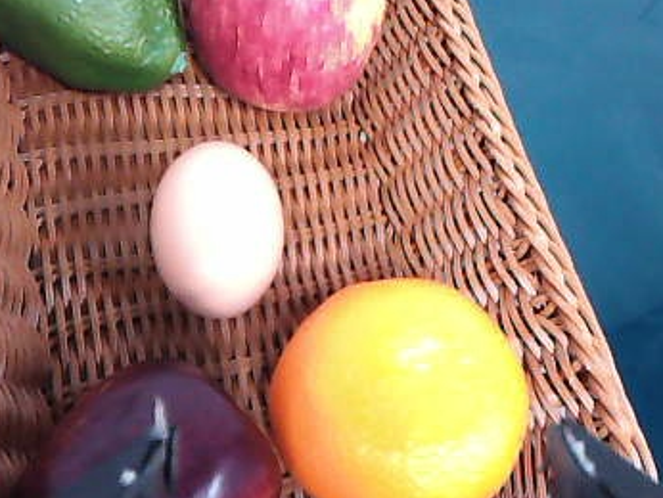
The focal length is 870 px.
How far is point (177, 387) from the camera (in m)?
0.229
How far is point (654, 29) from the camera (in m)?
0.440
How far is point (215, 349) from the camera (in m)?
0.298
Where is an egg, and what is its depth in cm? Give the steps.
Pixel: (217, 211)
Edge pixels: (216, 142), (216, 316)
Apparent size = 316 - 142 = 174 px
Physical size ≈ 5.8 cm
Depth = focal length · physical size / apparent size = 870 · 5.8 / 174 = 29.0 cm
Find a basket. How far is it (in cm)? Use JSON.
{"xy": [29, 294], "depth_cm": 28.3}
